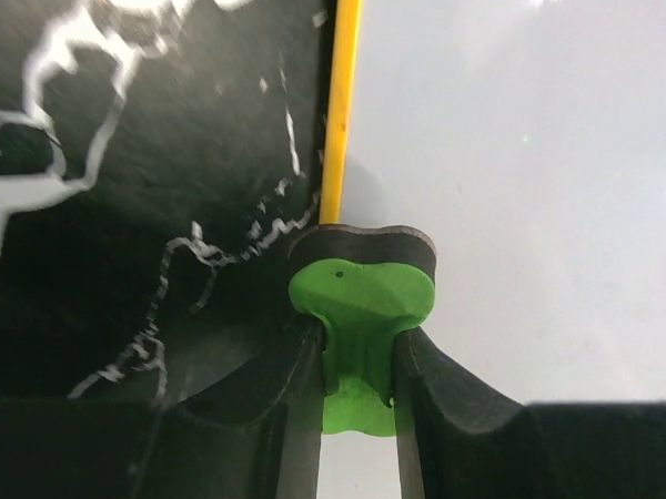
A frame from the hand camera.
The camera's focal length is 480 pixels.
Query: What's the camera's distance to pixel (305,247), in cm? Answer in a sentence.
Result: Pixel (305,247) appears at a camera distance of 12.0 centimeters.
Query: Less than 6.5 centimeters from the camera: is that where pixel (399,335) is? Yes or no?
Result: no
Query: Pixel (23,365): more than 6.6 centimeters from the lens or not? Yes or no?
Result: yes
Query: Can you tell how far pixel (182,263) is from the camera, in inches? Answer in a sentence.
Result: From where the picture was taken, pixel (182,263) is about 4.9 inches away.
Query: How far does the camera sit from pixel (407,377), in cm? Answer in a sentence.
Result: The distance from the camera to pixel (407,377) is 9.1 centimeters.
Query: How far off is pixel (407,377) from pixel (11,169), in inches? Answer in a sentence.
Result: The 3D distance between pixel (11,169) and pixel (407,377) comes to 3.3 inches.
